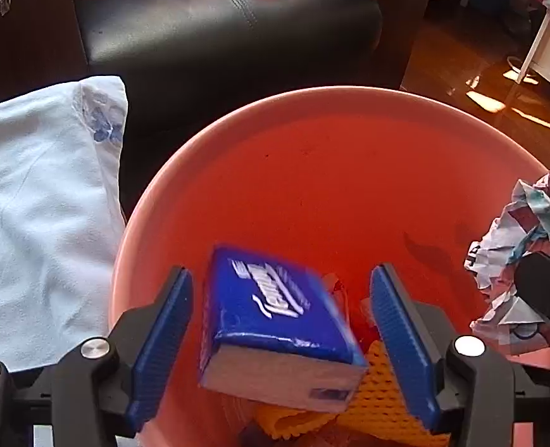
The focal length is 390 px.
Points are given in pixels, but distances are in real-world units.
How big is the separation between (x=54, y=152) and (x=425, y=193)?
232 mm

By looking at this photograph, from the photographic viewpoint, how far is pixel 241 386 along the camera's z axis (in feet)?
0.381

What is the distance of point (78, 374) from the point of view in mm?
69

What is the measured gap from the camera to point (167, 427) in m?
0.115

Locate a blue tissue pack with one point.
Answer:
[275, 327]

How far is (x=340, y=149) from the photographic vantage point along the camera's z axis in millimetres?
222

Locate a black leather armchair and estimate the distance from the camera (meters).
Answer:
(218,24), 0.554 meters

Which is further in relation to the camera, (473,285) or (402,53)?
(402,53)

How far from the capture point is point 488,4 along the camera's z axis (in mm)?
1470

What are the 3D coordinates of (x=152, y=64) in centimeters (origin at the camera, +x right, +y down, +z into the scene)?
(-18.1, -22.7, 51.7)

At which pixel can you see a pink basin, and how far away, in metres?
(319, 151), 0.219 metres

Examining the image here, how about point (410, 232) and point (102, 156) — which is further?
point (410, 232)

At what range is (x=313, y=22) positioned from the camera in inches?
24.23

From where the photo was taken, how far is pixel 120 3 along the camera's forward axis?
1.810ft

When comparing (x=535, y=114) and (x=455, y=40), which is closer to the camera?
(x=535, y=114)

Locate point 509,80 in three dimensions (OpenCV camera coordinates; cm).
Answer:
(86.0, -49.6, 116.6)

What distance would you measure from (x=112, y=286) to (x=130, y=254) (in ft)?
0.046

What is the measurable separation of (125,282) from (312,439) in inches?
6.91

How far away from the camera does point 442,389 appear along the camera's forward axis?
0.071 meters

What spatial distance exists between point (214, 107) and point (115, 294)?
543 mm
